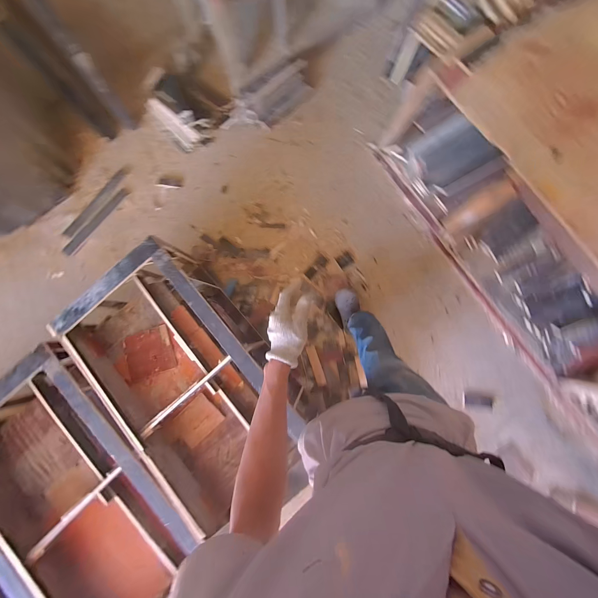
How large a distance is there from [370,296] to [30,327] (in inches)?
83.40

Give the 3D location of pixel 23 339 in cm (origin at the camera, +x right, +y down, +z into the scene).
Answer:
(-171.4, 25.5, 165.5)

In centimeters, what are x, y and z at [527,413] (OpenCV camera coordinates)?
(128.5, 64.1, 149.2)

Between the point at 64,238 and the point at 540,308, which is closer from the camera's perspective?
the point at 540,308

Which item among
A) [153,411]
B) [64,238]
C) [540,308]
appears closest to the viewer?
[153,411]

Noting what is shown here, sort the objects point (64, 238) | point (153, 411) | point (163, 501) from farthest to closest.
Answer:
point (64, 238), point (153, 411), point (163, 501)

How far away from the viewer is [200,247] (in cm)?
160.9

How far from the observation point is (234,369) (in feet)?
4.024

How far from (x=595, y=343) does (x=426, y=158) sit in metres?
1.319

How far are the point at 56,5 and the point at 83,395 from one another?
1.747 meters

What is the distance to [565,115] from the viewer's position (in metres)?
0.903

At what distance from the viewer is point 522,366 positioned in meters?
1.518

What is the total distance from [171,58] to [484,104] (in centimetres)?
178.6

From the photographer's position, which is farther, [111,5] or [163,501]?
[111,5]

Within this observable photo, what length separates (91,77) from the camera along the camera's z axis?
1.424 m

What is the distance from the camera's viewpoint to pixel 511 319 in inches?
59.86

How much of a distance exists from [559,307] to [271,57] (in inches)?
83.23

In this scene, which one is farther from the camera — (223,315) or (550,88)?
(223,315)

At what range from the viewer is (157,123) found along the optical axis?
1.632 metres

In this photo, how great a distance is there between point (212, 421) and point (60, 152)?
1741 mm

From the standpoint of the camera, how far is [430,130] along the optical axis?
4.787 feet

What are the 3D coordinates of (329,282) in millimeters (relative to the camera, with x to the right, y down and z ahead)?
(179, -99, 1573)

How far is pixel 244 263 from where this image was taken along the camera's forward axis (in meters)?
1.607
